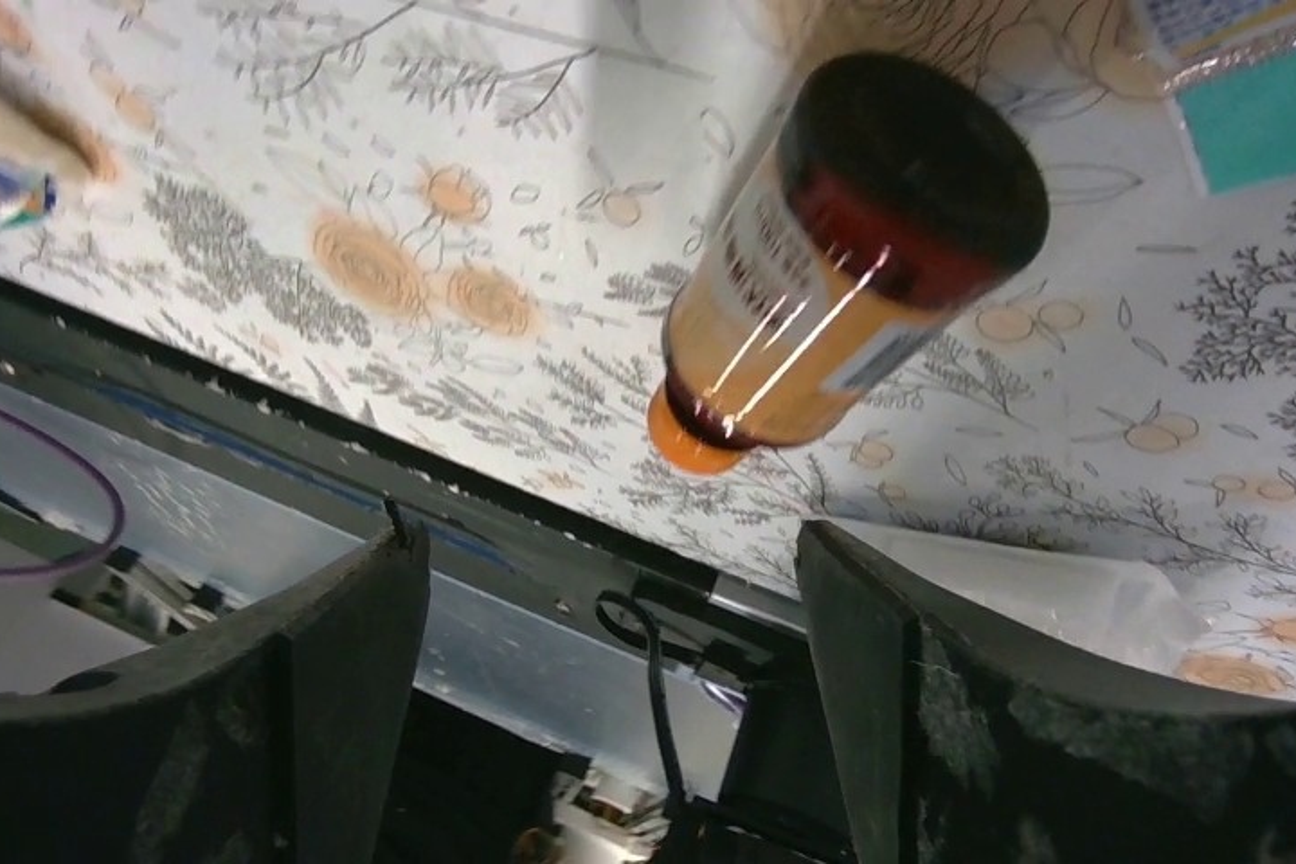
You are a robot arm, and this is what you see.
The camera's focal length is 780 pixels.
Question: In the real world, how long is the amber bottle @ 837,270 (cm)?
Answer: roughly 7.5 cm

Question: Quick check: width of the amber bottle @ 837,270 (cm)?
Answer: roughly 4.1 cm

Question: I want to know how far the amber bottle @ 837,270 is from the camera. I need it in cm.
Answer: roughly 11.8 cm

